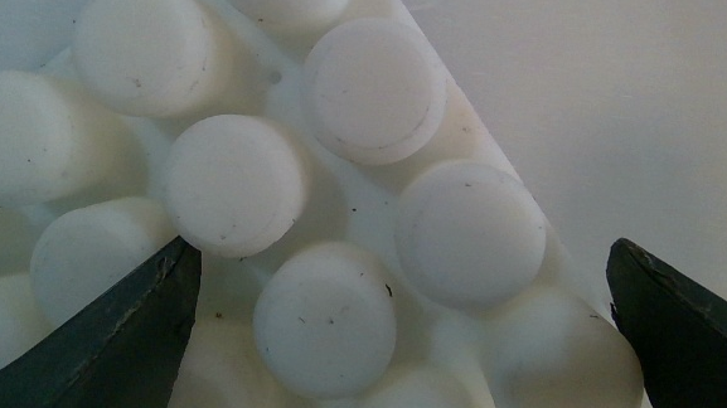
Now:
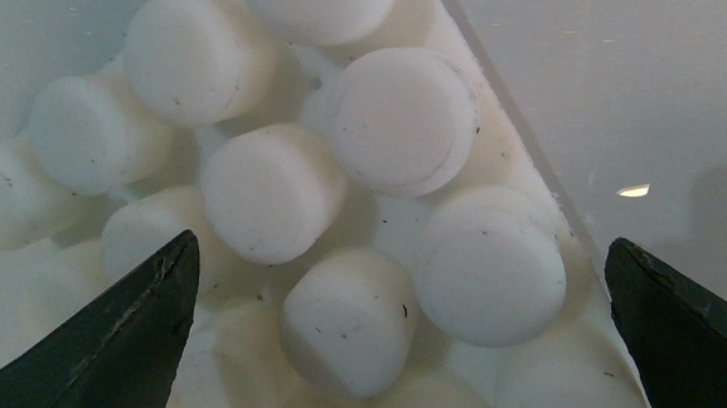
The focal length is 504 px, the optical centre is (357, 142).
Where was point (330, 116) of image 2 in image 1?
moved
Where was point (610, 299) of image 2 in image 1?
on the gripper
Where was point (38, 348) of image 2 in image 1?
on the gripper
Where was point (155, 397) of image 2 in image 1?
on the gripper
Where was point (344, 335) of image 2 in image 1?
moved
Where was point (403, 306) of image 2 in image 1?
moved
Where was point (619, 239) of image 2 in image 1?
on the gripper
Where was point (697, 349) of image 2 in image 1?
on the gripper
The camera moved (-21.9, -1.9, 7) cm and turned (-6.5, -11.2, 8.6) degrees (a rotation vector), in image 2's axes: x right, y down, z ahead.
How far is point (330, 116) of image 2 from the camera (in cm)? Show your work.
Match in image 1: it moved, so can't triangulate
Depth ≈ 9.1 cm
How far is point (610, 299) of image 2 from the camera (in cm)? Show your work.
Match in image 1: it moves with the camera, so can't triangulate
Depth ≈ 9.9 cm
